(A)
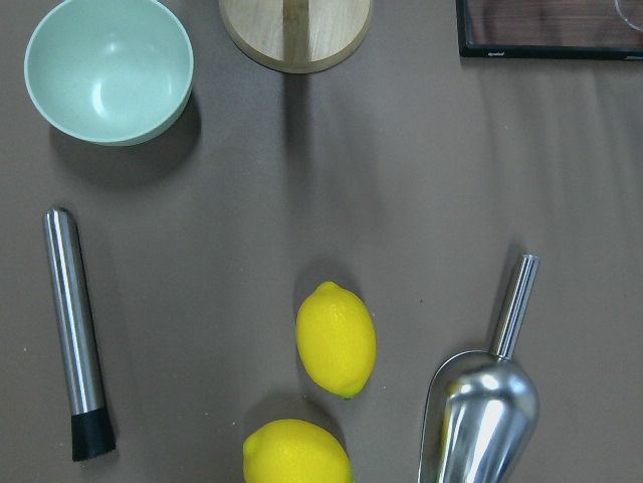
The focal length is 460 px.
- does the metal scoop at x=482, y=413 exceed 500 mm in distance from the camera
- Nope
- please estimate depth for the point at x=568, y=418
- It's 418 mm away.
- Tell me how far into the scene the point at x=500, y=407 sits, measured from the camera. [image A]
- Around 390 mm.
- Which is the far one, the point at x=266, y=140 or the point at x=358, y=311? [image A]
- That would be the point at x=266, y=140.
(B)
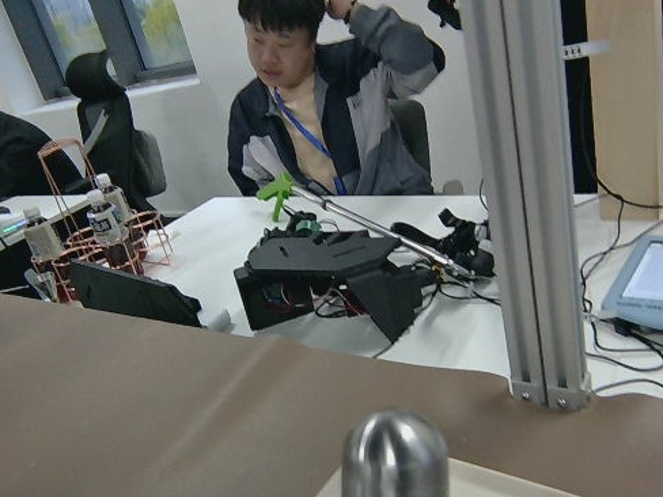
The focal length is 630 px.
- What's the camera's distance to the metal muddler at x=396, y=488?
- Estimated at 119 mm.
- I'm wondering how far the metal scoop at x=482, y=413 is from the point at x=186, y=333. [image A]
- My estimate is 262 mm.
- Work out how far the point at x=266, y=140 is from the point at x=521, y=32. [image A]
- They're about 277 mm apart.
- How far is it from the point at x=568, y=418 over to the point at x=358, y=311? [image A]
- Close to 225 mm.
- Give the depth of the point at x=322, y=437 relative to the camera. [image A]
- Its depth is about 362 mm.
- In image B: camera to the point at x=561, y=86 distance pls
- 448 mm from the camera.
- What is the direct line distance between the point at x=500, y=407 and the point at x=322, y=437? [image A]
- Roughly 153 mm in a straight line.
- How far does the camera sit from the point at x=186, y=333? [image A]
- I'd estimate 405 mm.
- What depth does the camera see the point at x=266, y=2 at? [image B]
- 1249 mm, roughly.
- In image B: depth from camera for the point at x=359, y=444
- Maybe 126 mm.
